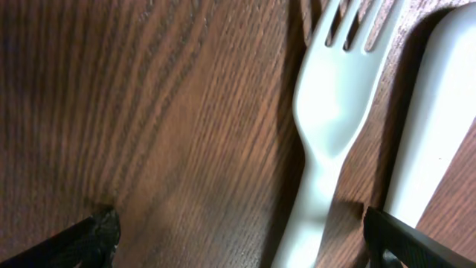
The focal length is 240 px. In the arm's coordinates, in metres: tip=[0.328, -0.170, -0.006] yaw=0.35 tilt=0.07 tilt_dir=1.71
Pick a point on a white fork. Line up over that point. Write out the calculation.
White fork: at (339, 74)
Going straight down, the gripper lands at: (235, 216)
Error right in the picture ≈ 0.030 m
Error up in the picture ≈ 0.057 m
Picture right, in the arm's axes = (cos(yaw), sin(yaw)) = (cos(0.35), sin(0.35)) = (0.939, 0.343)
Picture up, in the arm's axes = (-sin(yaw), cos(yaw)) = (-0.343, 0.939)
Move = error right · picture right + error up · picture up = 0.030 · (0.939, 0.343) + 0.057 · (-0.343, 0.939) = (0.009, 0.064) m
Goal = tip + move = (0.328, -0.170) + (0.009, 0.064) = (0.337, -0.106) m
Distance to move = √(0.009² + 0.064²) = 0.065 m
Lined up before moving (within 0.02 m)? 0.065 ≥ 0.02, so no
